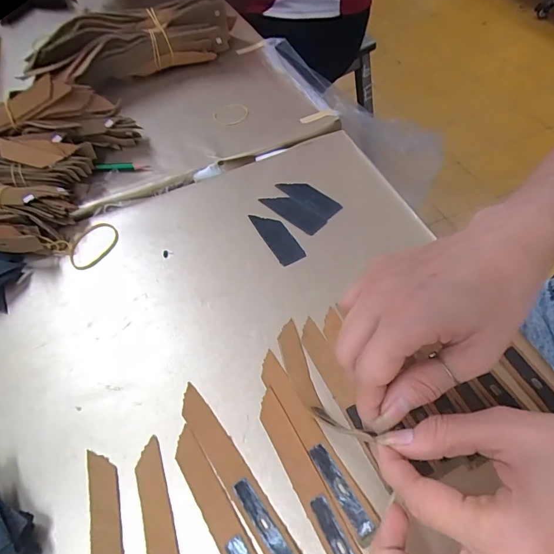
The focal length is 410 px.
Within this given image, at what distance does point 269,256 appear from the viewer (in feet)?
1.146

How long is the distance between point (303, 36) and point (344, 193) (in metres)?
0.559

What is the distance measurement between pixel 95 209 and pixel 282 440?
280 millimetres

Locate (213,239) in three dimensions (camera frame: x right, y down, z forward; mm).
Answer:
(-56, -33, 367)

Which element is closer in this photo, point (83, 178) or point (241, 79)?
point (83, 178)

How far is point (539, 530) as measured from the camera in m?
0.148

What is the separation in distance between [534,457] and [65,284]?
342 mm

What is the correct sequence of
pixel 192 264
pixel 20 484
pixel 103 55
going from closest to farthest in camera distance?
pixel 20 484 < pixel 192 264 < pixel 103 55

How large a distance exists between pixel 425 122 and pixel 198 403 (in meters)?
1.567

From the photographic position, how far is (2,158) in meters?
0.388

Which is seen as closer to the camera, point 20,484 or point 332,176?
point 20,484

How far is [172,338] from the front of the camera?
313mm

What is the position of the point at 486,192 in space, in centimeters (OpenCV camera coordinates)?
(66.2, -26.8, 129.7)

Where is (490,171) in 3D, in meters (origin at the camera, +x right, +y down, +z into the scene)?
(0.719, -0.356, 1.385)

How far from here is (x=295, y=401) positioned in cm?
26.9

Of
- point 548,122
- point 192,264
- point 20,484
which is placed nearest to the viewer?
point 20,484

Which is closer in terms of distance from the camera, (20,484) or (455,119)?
(20,484)

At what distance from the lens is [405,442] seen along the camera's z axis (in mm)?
204

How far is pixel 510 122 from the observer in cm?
156.6

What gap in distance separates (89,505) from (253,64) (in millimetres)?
510

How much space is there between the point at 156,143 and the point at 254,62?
197mm

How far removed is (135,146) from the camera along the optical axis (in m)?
0.446

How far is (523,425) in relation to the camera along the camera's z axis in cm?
18.3
